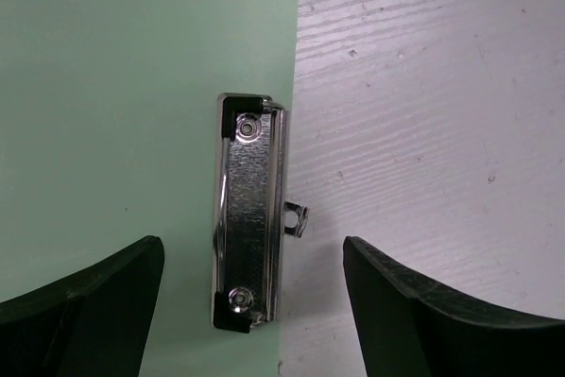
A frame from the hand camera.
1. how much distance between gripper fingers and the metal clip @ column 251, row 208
1.5 cm
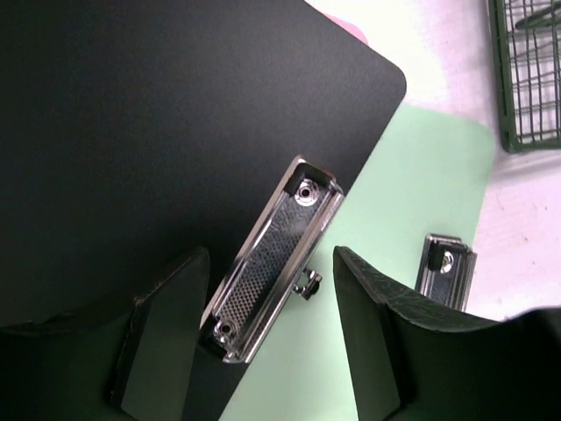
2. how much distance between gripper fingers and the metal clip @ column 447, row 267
9.4 cm
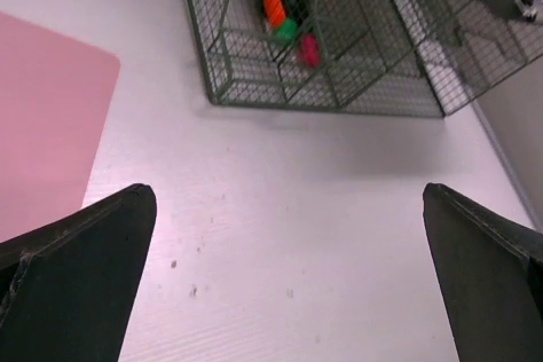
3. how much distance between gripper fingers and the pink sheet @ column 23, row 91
30.5 cm
